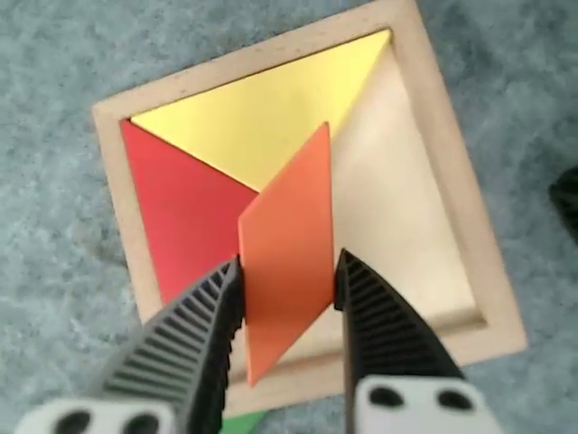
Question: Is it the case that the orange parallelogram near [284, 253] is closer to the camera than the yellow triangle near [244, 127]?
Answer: Yes.

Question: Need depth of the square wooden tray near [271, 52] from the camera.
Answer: Estimated at 15.5 cm.

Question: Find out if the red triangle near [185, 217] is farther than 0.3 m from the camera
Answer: No.

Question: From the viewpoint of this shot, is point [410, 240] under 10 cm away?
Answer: No.

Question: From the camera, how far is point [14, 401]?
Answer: 16.5 cm, roughly.

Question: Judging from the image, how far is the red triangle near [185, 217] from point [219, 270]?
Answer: About 4.3 cm, straight-line.

